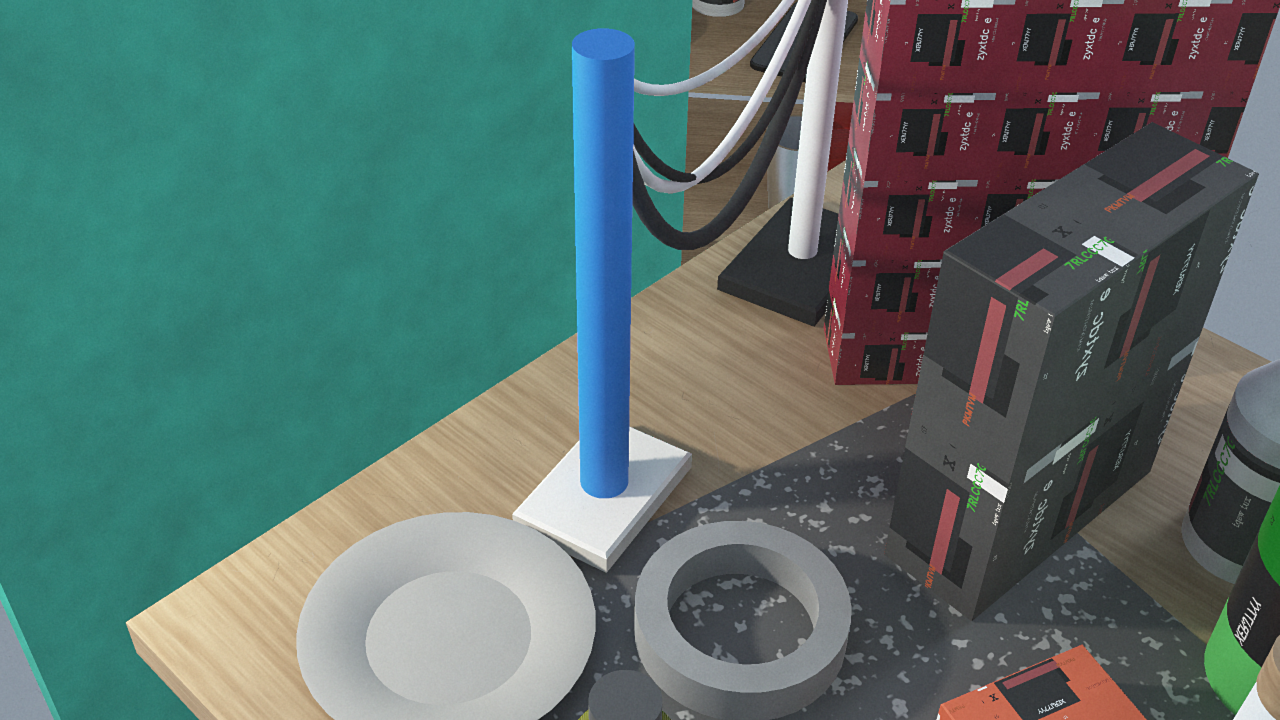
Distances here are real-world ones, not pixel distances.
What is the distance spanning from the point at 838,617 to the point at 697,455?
15.2cm

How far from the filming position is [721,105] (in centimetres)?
186.5

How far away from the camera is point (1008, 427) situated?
652 millimetres

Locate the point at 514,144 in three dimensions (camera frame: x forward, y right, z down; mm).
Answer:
(1050, -92, -158)

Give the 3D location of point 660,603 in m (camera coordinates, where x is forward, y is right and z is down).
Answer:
(0.714, 0.010, 0.122)

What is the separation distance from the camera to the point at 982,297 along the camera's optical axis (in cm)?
62.8

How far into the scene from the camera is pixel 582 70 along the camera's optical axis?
23.83 inches

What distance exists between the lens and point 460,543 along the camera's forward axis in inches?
29.88

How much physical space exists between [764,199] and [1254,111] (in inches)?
53.89

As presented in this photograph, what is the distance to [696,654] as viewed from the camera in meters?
0.691

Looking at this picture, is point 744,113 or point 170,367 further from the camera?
point 170,367

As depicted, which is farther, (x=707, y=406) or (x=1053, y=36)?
(x=707, y=406)

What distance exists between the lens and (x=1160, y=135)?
2.312ft

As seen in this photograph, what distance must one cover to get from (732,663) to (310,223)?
17.00 inches

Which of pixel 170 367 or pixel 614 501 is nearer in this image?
pixel 614 501

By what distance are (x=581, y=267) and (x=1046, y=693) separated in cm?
29.7

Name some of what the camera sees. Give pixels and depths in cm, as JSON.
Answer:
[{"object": "box", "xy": [1059, 360], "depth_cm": 63.1}, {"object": "plate", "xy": [446, 623], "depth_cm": 72.8}]

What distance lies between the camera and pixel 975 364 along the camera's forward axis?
0.650 metres
